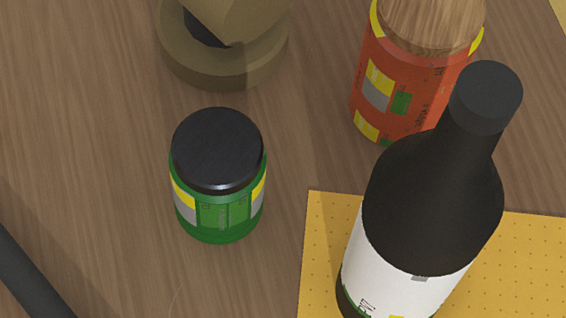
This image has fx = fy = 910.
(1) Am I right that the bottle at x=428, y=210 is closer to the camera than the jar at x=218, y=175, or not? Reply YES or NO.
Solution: YES
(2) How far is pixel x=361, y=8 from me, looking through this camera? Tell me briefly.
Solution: Pixel x=361, y=8 sits 78.5 cm from the camera.
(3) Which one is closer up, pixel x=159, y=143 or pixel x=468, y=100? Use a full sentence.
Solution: Looking at pixel x=159, y=143 and pixel x=468, y=100, the camera sits closer to pixel x=468, y=100.
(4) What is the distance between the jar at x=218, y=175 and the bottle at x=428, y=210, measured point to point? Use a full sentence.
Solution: The actual distance between the jar at x=218, y=175 and the bottle at x=428, y=210 is close to 17.3 cm.
